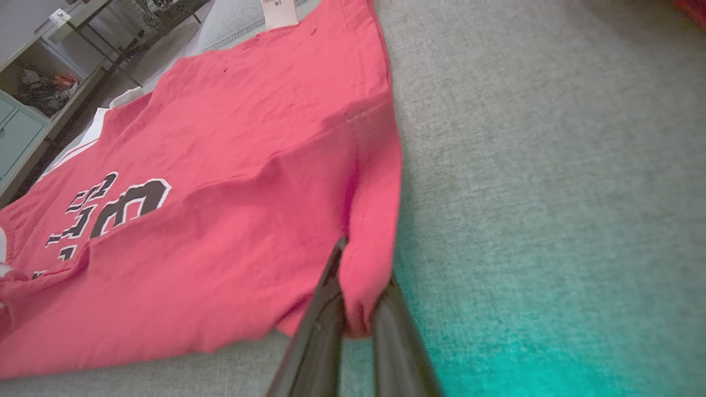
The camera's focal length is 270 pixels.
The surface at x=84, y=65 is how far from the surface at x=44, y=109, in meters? roughly 0.422 meters
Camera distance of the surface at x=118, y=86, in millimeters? Depth: 2022 millimeters.
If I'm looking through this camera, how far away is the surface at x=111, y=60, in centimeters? Roughly 217.0 centimeters.
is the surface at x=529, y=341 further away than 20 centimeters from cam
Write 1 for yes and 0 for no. 0
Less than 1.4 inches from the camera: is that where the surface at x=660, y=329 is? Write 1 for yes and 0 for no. 0
